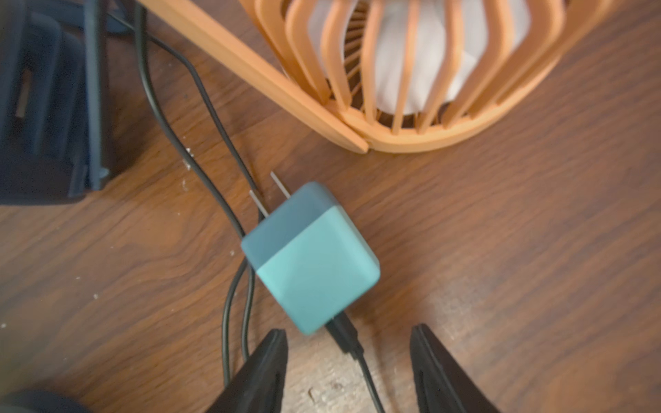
<question>To point the jaws dead-on at the teal adapter at (313, 260), how much should they move horizontally and vertically in the gripper's own frame? Use cm.</question>
<answer>Left: 1.1 cm, up: 3.5 cm.</answer>
